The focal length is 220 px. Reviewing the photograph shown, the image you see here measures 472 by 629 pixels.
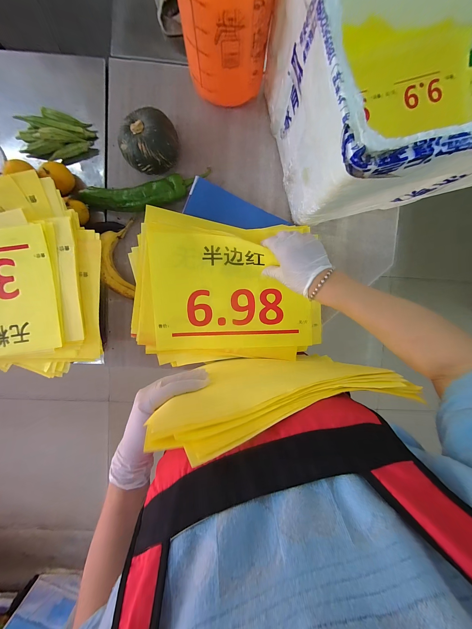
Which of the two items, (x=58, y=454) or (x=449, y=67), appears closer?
(x=449, y=67)

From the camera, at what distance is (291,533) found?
0.151 m

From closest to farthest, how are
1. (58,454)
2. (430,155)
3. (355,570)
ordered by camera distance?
(355,570), (430,155), (58,454)

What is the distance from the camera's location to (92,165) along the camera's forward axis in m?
0.435

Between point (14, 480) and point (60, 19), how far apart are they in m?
2.492

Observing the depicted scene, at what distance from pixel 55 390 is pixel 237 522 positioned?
2.077 m

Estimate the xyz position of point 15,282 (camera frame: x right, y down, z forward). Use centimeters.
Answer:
(-38.4, -5.5, 38.2)

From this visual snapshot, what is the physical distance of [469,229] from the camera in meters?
1.344

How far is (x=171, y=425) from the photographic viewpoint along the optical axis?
21.0 cm

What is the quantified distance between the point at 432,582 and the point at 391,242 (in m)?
0.513

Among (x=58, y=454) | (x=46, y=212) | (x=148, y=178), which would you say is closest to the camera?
(x=46, y=212)

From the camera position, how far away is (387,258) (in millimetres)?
474

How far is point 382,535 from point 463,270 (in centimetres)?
194.7

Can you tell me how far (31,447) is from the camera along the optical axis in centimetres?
153.0

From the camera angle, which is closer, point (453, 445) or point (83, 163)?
point (453, 445)

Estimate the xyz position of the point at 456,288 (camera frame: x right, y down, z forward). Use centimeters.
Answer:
(149.1, -17.4, 148.8)

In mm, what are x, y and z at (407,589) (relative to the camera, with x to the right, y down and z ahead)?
(92, 147, 117)

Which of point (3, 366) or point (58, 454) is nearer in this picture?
point (3, 366)

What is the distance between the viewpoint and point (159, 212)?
36.3cm

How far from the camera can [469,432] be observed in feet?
0.627

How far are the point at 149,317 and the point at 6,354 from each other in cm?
25.5

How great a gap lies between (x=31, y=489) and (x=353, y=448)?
2211 millimetres

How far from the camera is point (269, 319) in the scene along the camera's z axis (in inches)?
16.64
